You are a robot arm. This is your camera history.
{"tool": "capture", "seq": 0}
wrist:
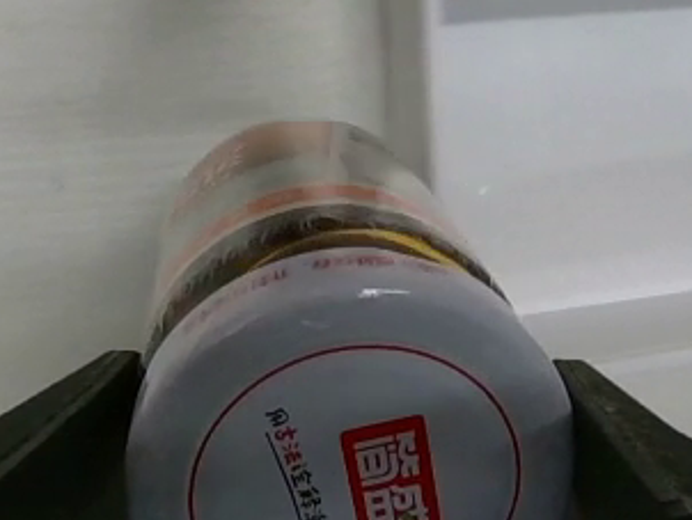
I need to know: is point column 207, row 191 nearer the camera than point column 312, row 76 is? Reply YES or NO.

YES

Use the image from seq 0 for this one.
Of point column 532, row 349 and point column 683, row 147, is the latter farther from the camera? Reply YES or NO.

YES

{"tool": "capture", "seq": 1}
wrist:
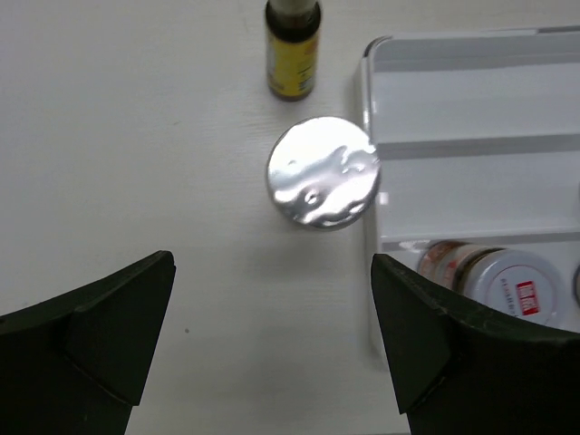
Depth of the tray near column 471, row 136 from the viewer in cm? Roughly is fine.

32 centimetres

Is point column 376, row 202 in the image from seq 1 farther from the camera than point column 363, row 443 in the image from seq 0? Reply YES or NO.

YES

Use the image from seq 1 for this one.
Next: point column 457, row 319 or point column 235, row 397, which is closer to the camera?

point column 457, row 319

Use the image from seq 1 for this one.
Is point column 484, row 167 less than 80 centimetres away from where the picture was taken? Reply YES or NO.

YES

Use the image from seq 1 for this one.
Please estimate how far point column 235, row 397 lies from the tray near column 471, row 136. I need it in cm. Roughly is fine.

32 centimetres

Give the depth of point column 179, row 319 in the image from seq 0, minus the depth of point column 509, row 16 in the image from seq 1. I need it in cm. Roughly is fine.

-20 centimetres

